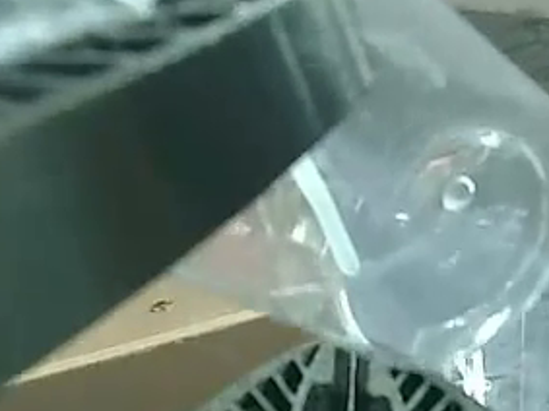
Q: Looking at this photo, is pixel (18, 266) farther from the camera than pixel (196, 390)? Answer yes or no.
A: No.
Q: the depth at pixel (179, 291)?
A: 34.7 cm.
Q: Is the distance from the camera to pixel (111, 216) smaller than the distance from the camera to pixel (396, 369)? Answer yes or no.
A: Yes.
